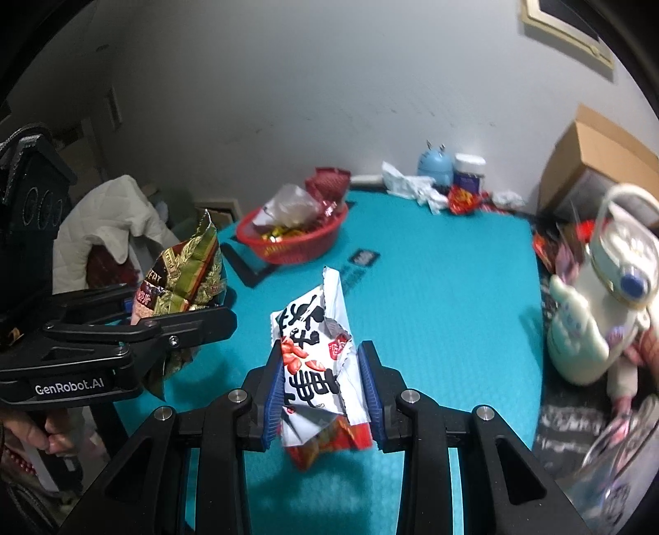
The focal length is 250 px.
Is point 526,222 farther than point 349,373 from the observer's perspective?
Yes

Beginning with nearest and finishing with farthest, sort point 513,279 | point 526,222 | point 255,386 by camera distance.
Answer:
point 255,386 < point 513,279 < point 526,222

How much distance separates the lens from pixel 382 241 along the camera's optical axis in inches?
15.42

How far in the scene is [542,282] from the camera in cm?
26.1

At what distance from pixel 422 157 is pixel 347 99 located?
24.6cm

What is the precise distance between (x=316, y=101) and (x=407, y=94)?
0.250 meters

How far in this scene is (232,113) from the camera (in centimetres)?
71.5

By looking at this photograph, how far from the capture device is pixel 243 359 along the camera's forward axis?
25.8cm

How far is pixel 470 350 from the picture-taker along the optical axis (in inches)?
8.39

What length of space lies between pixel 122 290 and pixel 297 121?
2.238 ft

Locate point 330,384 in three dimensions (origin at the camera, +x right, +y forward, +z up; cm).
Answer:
(0.2, 9.4, -4.1)

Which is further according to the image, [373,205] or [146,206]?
[146,206]

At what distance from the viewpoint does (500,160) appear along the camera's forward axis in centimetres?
41.2

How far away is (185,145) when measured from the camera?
955 millimetres

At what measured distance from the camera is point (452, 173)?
0.456 meters

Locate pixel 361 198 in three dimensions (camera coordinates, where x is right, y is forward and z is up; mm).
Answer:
(80, 535, 182)

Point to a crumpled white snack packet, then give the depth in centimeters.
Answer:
(317,362), 10.0 centimeters

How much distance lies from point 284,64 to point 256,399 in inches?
31.08
